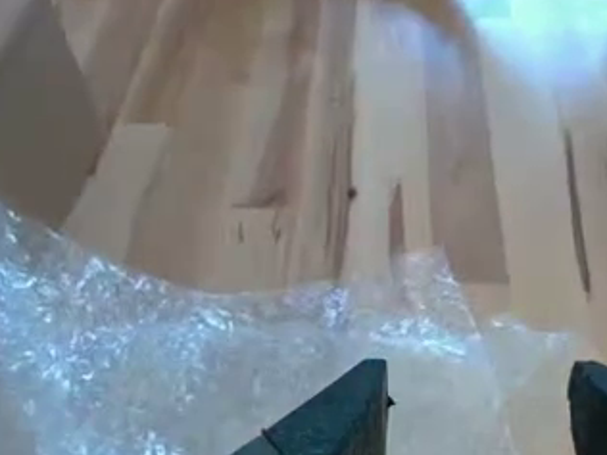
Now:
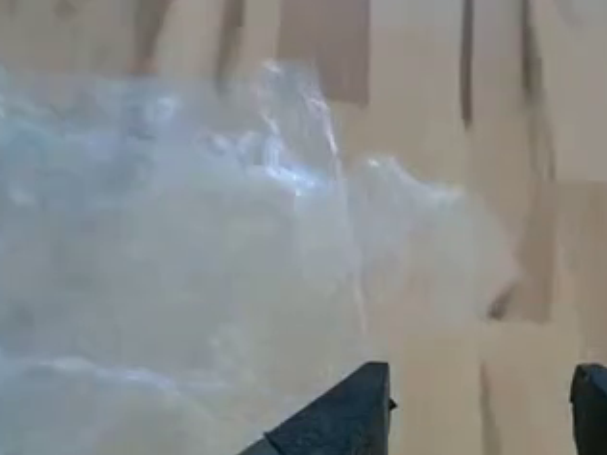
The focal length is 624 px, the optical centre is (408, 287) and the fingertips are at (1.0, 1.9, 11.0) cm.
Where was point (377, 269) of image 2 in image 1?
[514, 406]
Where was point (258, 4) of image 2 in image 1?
[412, 214]
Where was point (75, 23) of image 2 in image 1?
[281, 245]
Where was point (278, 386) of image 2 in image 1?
out of view
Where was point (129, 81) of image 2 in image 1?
[321, 286]
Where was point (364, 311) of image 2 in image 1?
[513, 444]
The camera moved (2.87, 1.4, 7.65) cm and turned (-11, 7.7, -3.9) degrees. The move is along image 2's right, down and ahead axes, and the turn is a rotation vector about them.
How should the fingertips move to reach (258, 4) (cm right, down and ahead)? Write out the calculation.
In image 1: (412, 214)
Lens distortion: small
With the camera's turn undone = (412, 214) rotated by (11, -7.7, 3.9) degrees = (335, 85)
Shift in y = 85 - 4 = 81 px
Pixels from centre = 85 - 287 = -202 px
Depth = (focal length * move down - pixels from centre * move ahead) / shift = (624 * 1.4 - (-202) * 7.65) / 81 = (873.6 - (-1545.3)) / 81 = 2418.9 / 81 = 29.9 cm
Right of the camera: about -7.3 cm
Down from the camera: about -13.7 cm
Offset = (right, down, depth) - fingertips = (-7.3, -13.7, 29.9) - (1.0, 1.9, 11.0) = (-8.3, -15.6, 18.9) cm
Between the fingers? no
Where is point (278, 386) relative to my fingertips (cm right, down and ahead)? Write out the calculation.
In image 1: out of view, so can't triangulate
Estimated depth: about 23.1 cm
Right of the camera = (x - centre x) * depth / focal length = (278 - 408) * 23.1 / 624 = -4.8 cm
Down from the camera = (y - centre y) * depth / focal length = (386 - 287) * 23.1 / 624 = 3.7 cm
Offset = (right, down, depth) - fingertips = (-4.8, 3.7, 23.1) - (1.0, 1.9, 11.0) = (-5.8, 1.8, 12.1) cm
Between the fingers? no
